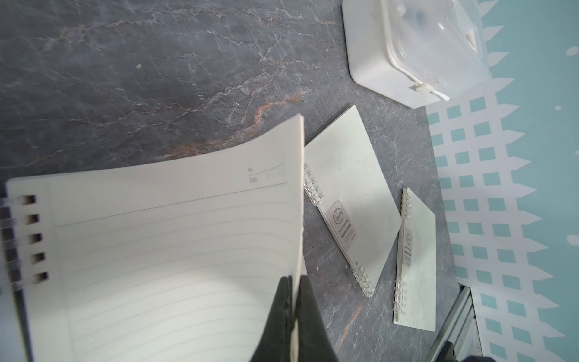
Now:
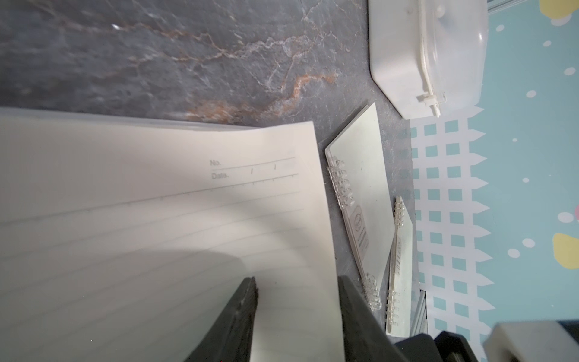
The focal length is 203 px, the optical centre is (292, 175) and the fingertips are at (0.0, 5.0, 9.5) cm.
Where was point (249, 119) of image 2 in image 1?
[213, 149]
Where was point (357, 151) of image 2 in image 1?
[333, 153]
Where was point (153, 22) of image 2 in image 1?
[140, 107]
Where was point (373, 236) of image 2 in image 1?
[363, 228]
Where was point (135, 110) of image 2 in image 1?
[133, 160]
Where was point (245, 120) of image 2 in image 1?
[210, 150]
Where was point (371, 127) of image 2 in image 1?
[352, 128]
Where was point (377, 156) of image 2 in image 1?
[364, 153]
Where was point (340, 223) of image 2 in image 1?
[317, 217]
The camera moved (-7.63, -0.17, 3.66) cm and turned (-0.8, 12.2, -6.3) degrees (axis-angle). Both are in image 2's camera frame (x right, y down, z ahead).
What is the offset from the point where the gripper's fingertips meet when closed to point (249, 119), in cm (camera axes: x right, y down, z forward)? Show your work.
In image 1: (213, 149)
Lens distortion: small
Without the rotation = (213, 149) rotated by (0.8, -12.2, 6.3) degrees = (162, 131)
Disparity in x = 162 − 249 = -87 px
Pixels from centre = 162 − 292 = -130 px
Depth = (focal length × move right − pixels from centre × move ahead) ÷ disparity = (203 × (-7.63) − (-130) × 3.66) ÷ (-87) = (-1548.89 − (-475.8)) ÷ (-87) = -1073.09 ÷ (-87) = 12.3 cm
Right of the camera ≈ -2.6 cm
Down from the camera ≈ -3.2 cm
Offset = (right, down, depth) − fingertips = (-2.6, -3.2, 12.3) − (0.0, 5.0, 9.5) = (-2.6, -8.2, 2.8) cm
Would the fingertips close on that exact spot? no
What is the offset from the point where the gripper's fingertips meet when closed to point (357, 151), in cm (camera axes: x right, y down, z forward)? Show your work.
In image 1: (333, 153)
Lens distortion: small
Without the rotation = (333, 153) rotated by (0.8, -12.2, 6.3) degrees = (292, 153)
Disparity in x = 292 − 357 = -65 px
Pixels from centre = 292 − 292 = 0 px
Depth = (focal length × move right − pixels from centre × move ahead) ÷ disparity = (203 × (-7.63) − 0 × 3.66) ÷ (-65) = (-1548.89 − 0) ÷ (-65) = -1548.89 ÷ (-65) = 23.8 cm
Right of the camera = (x − centre x) × depth ÷ focal length = (357 − 292) × 23.8 ÷ 203 = 7.6 cm
Down from the camera = (y − centre y) × depth ÷ focal length = (151 − 175) × 23.8 ÷ 203 = -2.8 cm
Offset = (right, down, depth) − fingertips = (7.6, -2.8, 23.8) − (0.0, 5.0, 9.5) = (7.6, -7.8, 14.3) cm
Would the fingertips close on that exact spot? no
